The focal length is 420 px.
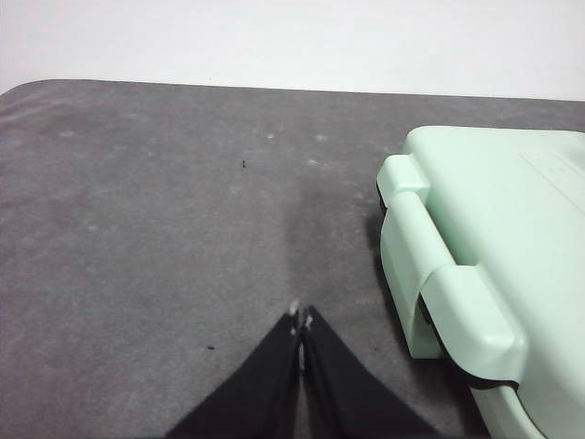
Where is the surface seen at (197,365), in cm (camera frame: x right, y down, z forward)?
(-5.4, 8.4, 24.5)

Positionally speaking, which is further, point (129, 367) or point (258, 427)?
point (129, 367)

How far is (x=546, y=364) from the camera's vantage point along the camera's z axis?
0.16 metres

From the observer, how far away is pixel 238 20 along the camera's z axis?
0.63 metres

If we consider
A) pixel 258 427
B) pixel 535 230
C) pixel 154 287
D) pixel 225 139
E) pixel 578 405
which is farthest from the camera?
pixel 225 139

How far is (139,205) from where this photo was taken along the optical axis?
1.248 ft

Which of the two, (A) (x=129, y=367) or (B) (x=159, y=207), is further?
(B) (x=159, y=207)

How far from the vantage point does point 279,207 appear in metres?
0.39

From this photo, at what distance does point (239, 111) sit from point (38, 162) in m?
0.26

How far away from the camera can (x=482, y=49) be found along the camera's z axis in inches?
26.46

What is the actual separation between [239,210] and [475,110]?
0.44 meters

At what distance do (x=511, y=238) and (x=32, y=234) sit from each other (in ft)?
1.12

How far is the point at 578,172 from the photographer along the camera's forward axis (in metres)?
0.27

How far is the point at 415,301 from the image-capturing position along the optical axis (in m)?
0.22

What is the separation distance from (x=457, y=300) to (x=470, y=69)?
2.010ft

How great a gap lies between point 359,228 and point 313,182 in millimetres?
89

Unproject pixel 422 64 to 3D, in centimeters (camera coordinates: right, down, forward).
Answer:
(21.0, -25.0, 68.1)

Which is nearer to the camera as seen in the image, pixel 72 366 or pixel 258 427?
pixel 258 427

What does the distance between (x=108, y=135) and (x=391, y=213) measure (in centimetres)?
37.9

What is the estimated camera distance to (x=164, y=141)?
1.641 ft

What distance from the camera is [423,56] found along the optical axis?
2.212 ft

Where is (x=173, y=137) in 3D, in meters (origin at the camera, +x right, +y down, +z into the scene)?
(-0.142, -0.098, 0.509)

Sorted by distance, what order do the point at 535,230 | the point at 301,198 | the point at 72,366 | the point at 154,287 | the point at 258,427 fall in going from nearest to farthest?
the point at 258,427 < the point at 535,230 < the point at 72,366 < the point at 154,287 < the point at 301,198
